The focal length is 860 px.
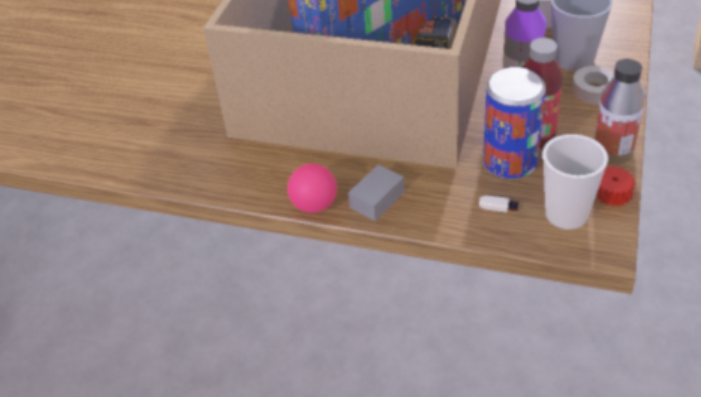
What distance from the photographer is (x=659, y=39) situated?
2.61 metres

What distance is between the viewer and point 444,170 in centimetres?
104.9

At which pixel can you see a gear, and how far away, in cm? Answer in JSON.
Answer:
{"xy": [616, 186], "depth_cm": 97.8}

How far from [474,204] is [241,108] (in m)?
0.31

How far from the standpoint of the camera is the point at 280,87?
103.2 centimetres

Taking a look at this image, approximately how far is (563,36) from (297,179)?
0.42 m

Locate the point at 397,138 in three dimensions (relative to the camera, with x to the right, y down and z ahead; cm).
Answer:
(5.7, -7.2, 104.0)

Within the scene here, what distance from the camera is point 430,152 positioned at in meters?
1.04

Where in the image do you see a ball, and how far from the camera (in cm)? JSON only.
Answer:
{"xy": [312, 188], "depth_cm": 97.4}

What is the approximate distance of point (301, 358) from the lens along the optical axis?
1.91 m

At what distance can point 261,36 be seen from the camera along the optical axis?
0.98m

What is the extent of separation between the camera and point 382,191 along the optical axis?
3.268ft

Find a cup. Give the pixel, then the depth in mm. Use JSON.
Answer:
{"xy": [578, 30], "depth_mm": 1108}

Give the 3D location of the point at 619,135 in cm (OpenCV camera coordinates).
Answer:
(31.5, -7.4, 100.2)

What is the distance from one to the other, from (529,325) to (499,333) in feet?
0.23

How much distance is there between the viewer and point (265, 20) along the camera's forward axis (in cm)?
116.1
